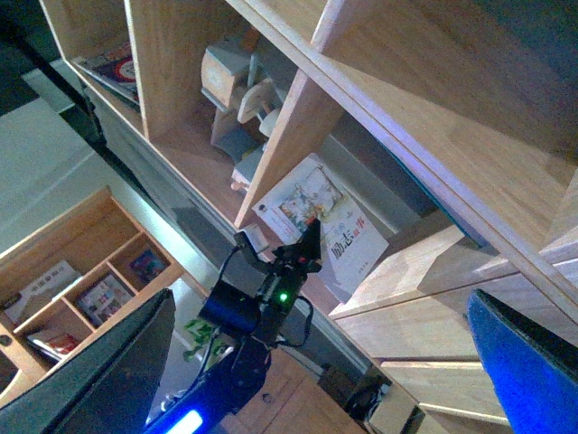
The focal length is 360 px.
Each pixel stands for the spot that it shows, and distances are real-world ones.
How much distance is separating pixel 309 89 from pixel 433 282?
1.089ft

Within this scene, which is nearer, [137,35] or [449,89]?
[449,89]

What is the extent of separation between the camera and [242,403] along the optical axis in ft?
1.385

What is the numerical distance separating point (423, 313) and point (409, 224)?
19.60 inches

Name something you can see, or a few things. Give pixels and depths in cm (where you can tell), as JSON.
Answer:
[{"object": "paperback", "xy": [326, 231], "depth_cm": 65.1}, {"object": "darker cabinet", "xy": [81, 272]}]

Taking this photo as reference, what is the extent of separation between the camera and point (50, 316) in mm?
1593

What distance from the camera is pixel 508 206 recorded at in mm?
391

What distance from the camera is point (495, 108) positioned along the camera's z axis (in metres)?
0.449

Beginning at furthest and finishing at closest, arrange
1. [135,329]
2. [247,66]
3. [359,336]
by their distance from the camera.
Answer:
1. [359,336]
2. [247,66]
3. [135,329]

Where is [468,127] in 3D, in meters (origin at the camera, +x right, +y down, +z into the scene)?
(0.212, -0.110, 0.422)

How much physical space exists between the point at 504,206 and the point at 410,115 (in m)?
0.143

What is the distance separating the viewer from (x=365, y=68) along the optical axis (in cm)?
40.9

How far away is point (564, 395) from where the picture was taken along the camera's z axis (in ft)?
0.230

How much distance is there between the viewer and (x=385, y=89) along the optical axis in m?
0.405

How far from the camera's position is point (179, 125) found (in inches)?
37.73

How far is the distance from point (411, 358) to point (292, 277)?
40.4 centimetres

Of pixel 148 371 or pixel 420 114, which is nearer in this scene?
pixel 148 371

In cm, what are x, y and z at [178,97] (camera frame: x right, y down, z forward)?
(-26.8, -30.0, 86.7)
